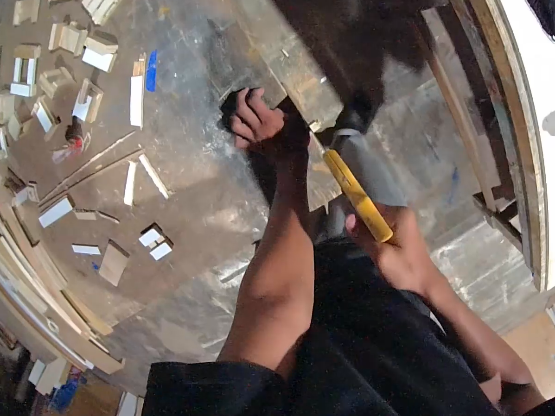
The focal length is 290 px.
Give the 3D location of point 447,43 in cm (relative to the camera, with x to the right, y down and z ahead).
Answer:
(69.5, -72.3, 93.0)

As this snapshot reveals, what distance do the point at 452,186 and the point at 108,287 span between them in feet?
5.044

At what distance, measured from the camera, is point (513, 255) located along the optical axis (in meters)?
1.488

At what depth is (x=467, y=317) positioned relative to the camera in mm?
259

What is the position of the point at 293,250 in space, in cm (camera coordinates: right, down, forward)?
(1.8, 4.9, 32.9)

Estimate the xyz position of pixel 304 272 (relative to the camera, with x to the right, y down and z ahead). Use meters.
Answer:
(0.029, 0.074, 0.320)

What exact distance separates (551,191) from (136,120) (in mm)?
1056

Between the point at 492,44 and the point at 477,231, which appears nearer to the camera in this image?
the point at 492,44

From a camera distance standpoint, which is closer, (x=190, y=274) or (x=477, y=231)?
(x=190, y=274)

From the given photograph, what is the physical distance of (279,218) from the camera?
37.8cm

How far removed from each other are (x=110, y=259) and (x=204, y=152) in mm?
392

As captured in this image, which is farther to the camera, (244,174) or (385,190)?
(385,190)

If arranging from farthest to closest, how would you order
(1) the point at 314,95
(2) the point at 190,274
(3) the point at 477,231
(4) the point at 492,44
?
1. (3) the point at 477,231
2. (1) the point at 314,95
3. (2) the point at 190,274
4. (4) the point at 492,44

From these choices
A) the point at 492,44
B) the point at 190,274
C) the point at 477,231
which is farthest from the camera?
the point at 477,231

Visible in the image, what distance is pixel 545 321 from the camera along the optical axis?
5.458 feet

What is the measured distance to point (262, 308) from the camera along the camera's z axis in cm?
26.4

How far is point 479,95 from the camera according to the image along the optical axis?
1085mm

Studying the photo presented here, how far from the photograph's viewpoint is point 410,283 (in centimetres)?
27.1

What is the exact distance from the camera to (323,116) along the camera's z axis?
1.166 m

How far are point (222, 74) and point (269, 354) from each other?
0.423 m

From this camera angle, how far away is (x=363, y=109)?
1164mm

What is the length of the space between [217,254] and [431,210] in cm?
120.3

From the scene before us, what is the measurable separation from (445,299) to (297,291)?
166 mm
